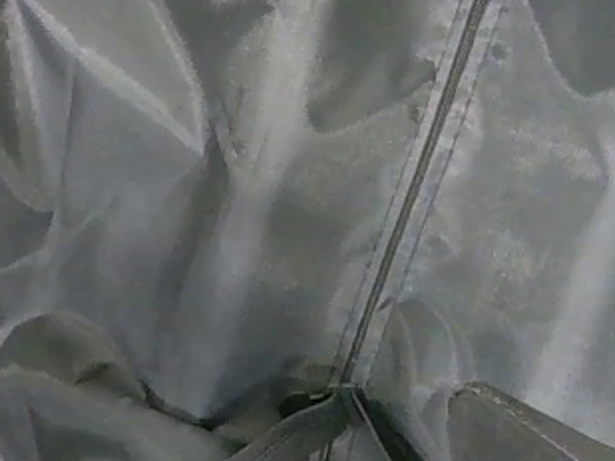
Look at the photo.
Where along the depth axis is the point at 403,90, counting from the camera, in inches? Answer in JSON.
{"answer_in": 12.9}

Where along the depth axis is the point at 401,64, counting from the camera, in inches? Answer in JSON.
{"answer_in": 12.9}

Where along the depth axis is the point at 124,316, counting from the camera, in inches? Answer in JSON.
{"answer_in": 13.2}

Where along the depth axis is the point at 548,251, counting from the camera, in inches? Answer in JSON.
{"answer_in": 12.6}

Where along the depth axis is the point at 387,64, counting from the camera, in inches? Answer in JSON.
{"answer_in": 12.9}

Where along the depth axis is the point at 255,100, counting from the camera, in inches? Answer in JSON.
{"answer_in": 12.9}

